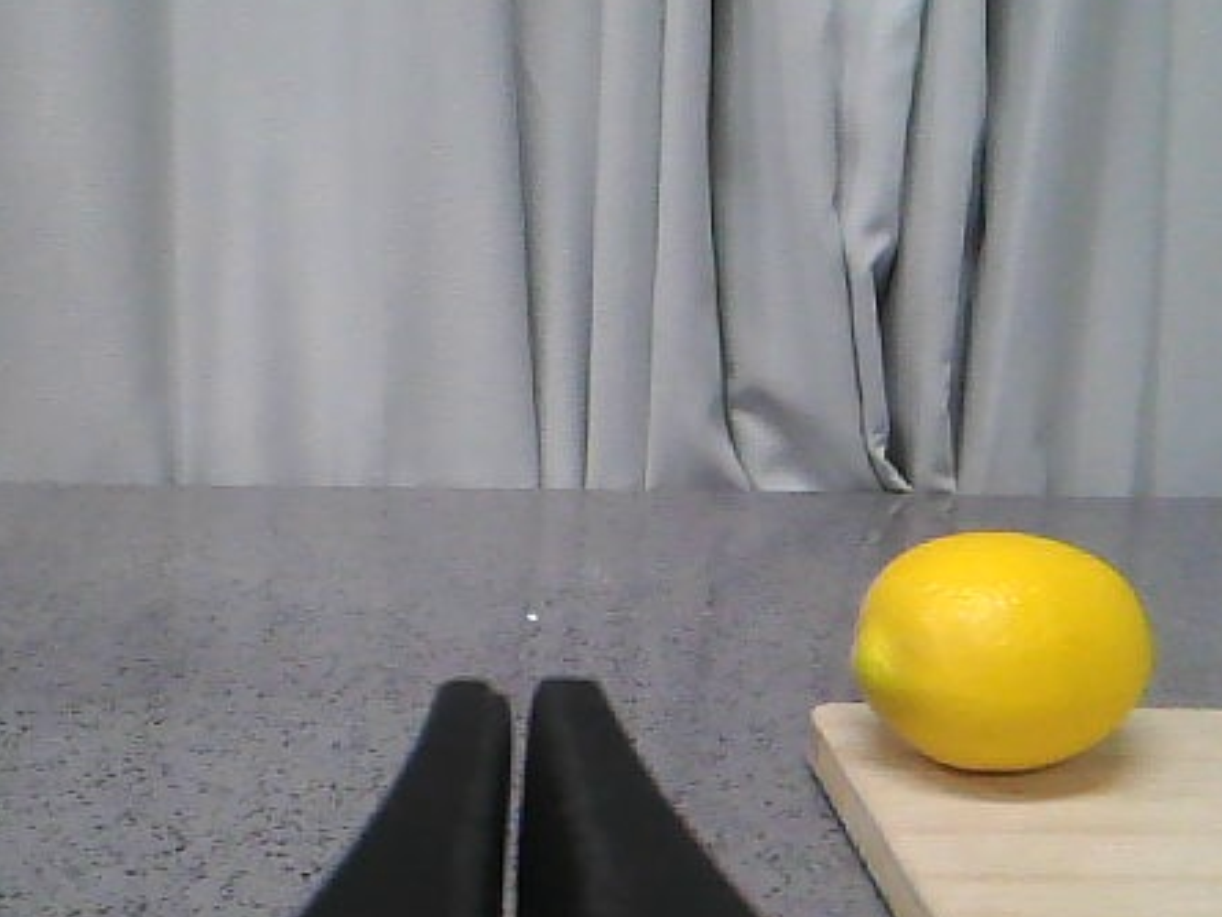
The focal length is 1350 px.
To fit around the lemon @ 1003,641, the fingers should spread 8 centimetres.
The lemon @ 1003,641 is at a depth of 36 centimetres.
